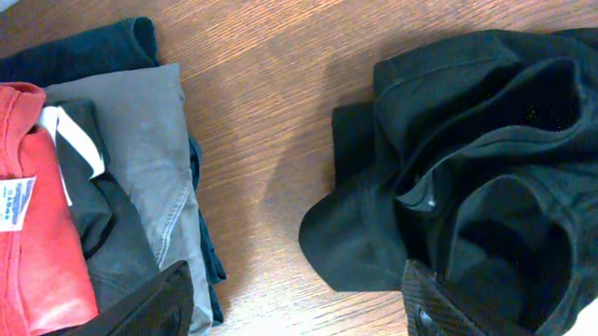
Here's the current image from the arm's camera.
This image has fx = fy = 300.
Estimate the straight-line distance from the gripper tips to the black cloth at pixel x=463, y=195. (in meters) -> approx. 0.142 m
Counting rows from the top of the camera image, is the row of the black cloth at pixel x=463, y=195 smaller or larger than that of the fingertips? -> smaller
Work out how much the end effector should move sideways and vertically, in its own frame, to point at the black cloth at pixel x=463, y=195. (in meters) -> 0.104 m right / 0.027 m down
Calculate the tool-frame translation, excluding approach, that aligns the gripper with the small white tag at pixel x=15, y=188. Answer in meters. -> 0.185 m left / 0.026 m down
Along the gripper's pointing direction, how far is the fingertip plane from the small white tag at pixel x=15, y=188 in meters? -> approx. 0.099 m
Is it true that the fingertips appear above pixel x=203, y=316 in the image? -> yes
